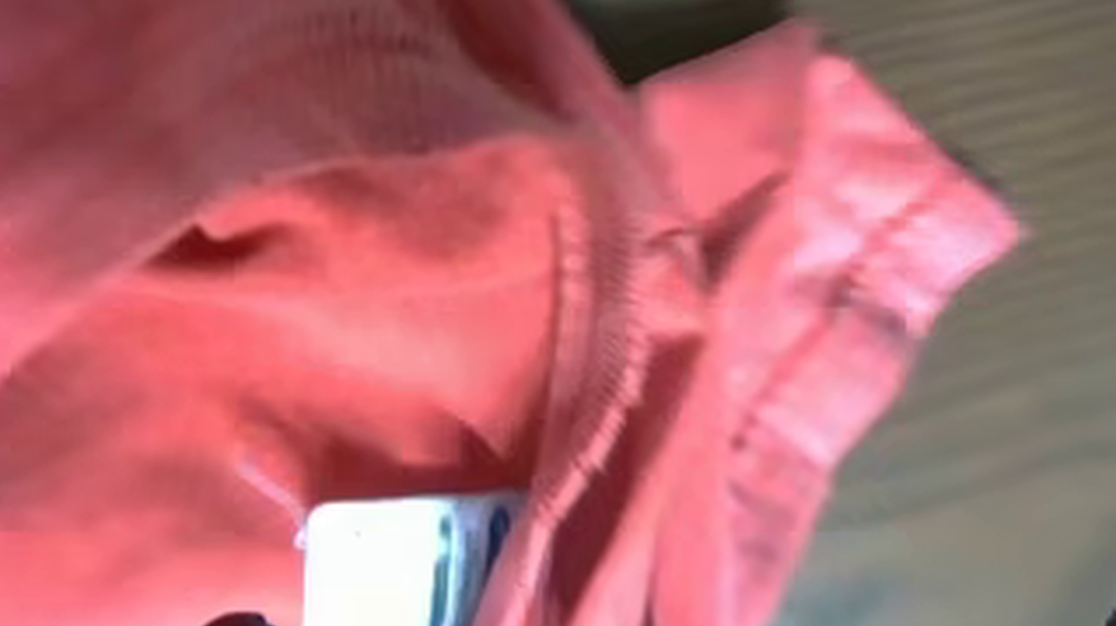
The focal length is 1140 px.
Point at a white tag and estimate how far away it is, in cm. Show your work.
Pixel: (397, 557)
Endpoints: (302, 600), (473, 608)
Size in pixels = sqrt((473 - 302)^2 + (608 - 600)^2) = 171 px
Physical size ≈ 2.9 cm
Distance from the camera = focal length * physical size / size in pixels = 1140 * 2.9 / 171 = 19.3 cm
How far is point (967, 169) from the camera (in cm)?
23.1
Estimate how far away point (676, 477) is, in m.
0.205
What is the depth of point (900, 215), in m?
0.226
